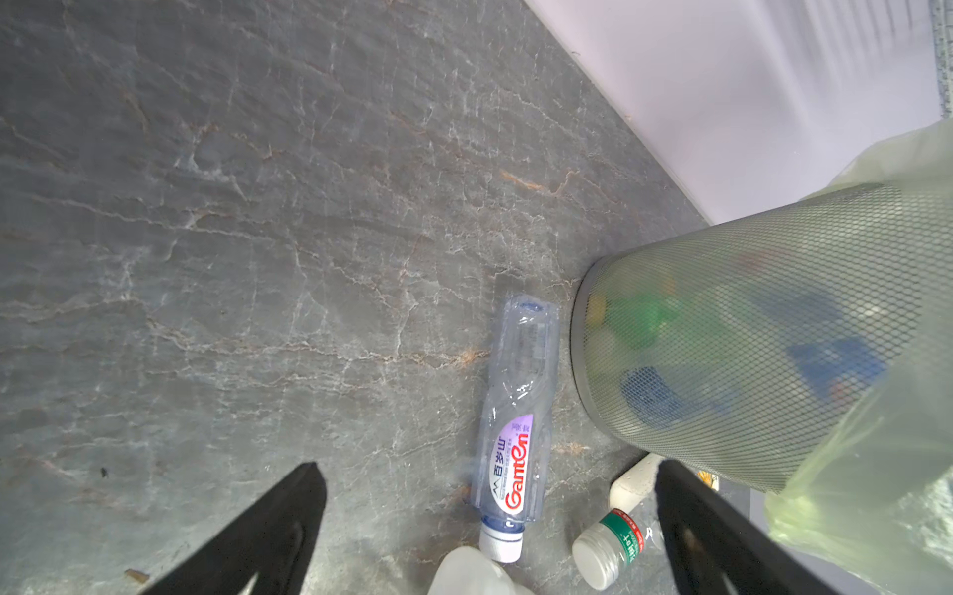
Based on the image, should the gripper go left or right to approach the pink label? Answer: right
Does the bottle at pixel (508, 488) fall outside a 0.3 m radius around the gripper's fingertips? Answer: No.
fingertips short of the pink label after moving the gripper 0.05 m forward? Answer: Yes.
